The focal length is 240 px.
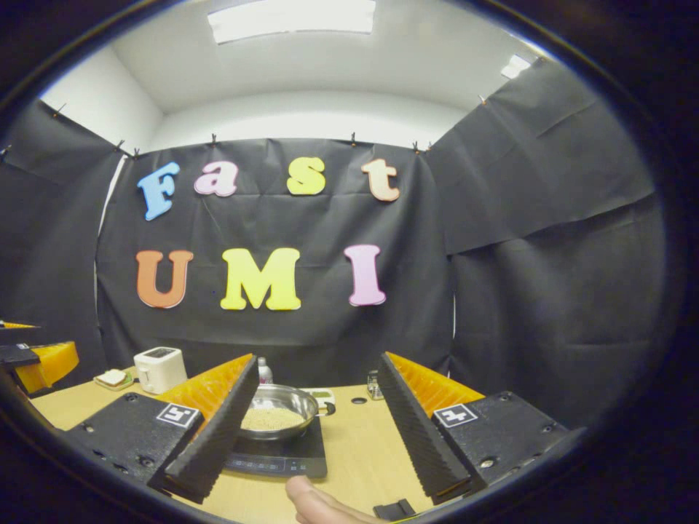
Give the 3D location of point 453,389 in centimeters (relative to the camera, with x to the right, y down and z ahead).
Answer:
(5.8, 7.4, 9.8)

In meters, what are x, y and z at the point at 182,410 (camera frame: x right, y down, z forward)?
(-0.065, 0.069, 0.057)

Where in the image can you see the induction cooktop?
(282, 454)

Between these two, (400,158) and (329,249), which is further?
(400,158)

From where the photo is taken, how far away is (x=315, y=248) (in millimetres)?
1090

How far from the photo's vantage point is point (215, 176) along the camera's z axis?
3.453 ft

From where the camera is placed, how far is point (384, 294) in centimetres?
105.7

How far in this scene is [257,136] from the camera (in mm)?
1262

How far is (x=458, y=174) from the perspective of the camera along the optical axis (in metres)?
1.056

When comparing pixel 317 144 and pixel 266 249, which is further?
pixel 317 144

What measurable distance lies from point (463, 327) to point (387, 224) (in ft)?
2.204

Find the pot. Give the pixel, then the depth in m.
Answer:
[278, 413], 0.492 m

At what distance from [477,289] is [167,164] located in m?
1.840

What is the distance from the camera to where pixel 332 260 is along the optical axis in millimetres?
1080

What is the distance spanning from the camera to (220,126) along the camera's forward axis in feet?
4.137

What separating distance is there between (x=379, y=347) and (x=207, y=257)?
3.045ft

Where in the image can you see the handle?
[325, 407]

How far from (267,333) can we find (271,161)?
1.044 metres

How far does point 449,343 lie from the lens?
1.022 m

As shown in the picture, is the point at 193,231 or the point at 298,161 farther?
the point at 298,161
